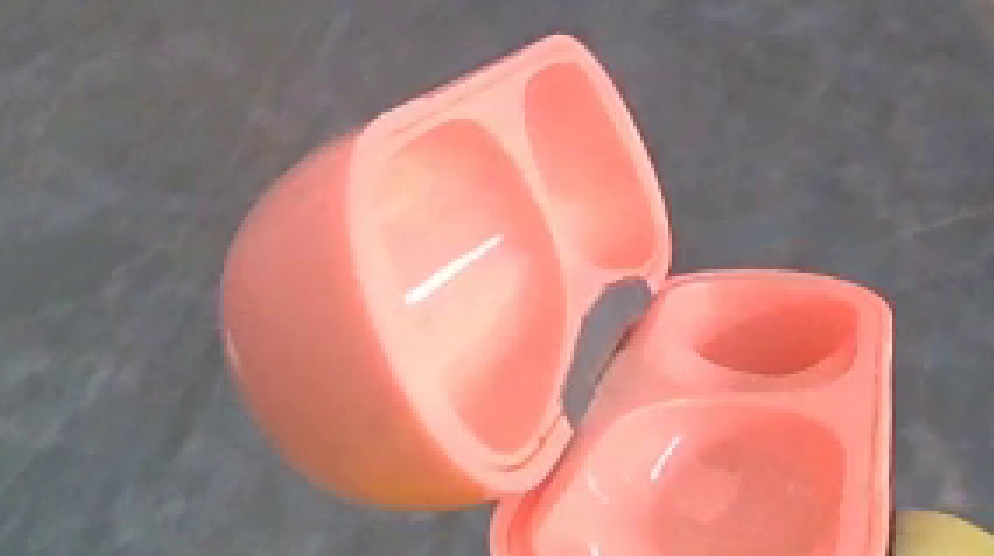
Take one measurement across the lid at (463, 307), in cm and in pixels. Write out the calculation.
Real size ≈ 2.1 cm
Opposite edges: (372, 124), (545, 471)
Apparent size = √((545 − 372)² + (471 − 124)²) = 388 px
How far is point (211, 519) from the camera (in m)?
0.385
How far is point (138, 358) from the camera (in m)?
0.414
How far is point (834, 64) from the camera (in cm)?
65.8
